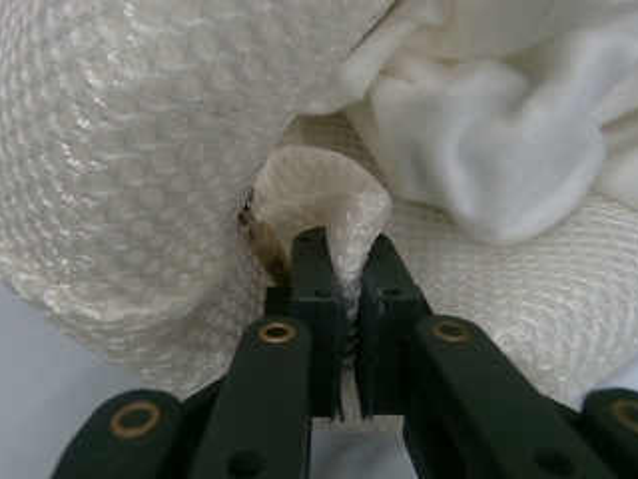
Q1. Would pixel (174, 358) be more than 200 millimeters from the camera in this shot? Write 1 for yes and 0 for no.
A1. 0

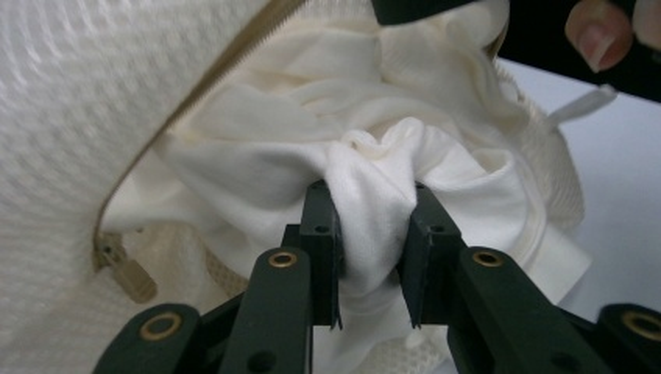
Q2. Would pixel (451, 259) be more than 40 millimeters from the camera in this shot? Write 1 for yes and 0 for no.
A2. 1

